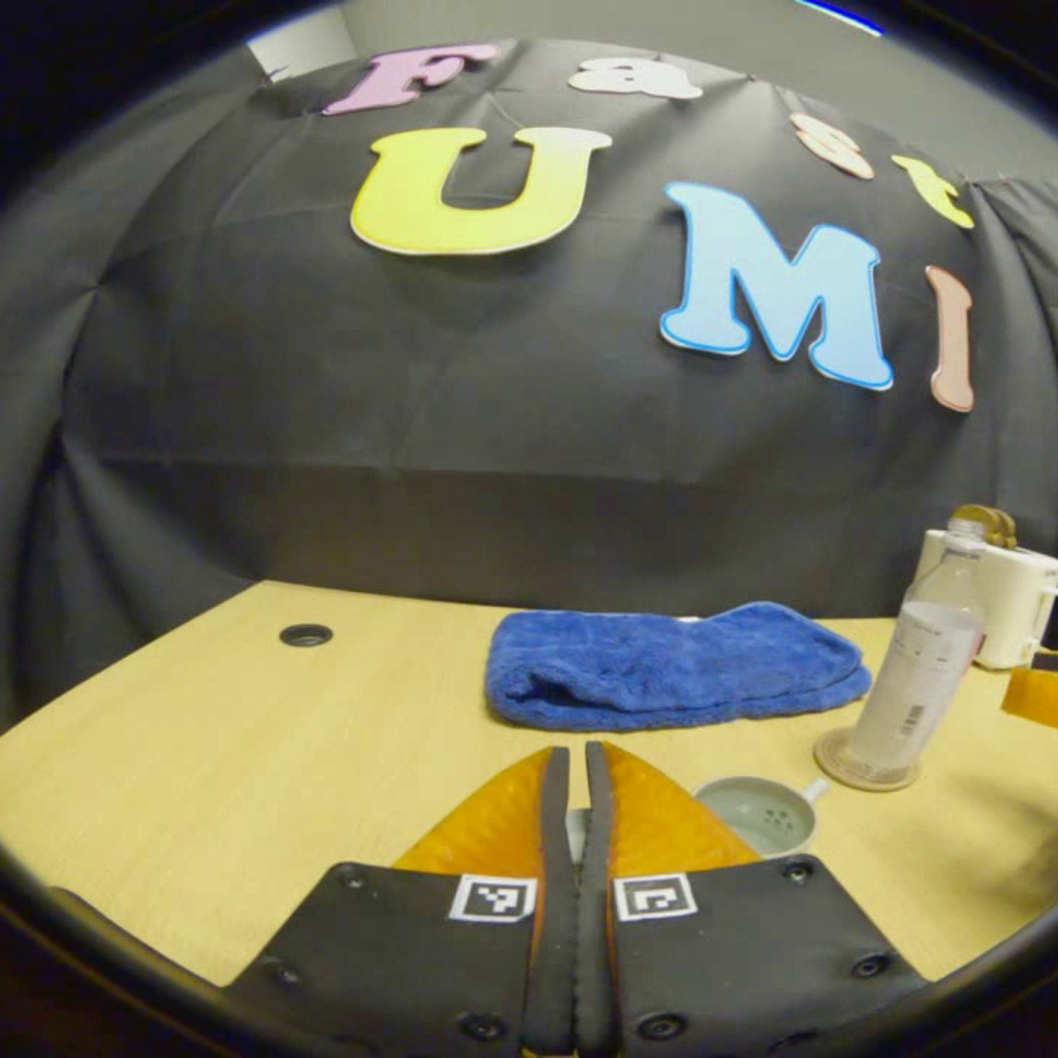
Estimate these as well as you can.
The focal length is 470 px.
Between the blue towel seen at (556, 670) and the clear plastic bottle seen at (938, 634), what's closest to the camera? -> The clear plastic bottle
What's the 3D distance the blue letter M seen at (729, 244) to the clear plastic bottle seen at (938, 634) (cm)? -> 60.7 centimetres
